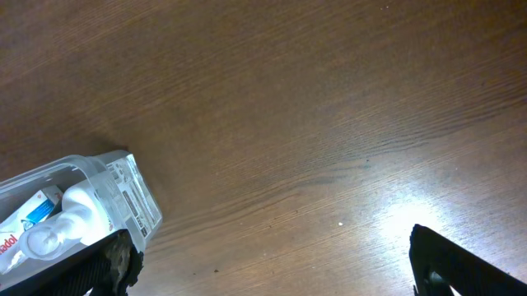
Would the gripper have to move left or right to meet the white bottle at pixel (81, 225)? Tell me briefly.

Left, as far as I can tell.

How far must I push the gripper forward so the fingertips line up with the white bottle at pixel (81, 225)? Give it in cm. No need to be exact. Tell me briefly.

It's 12cm.

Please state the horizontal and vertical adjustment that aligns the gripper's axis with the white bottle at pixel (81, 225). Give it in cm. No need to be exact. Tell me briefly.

It's 17cm left and 10cm down.

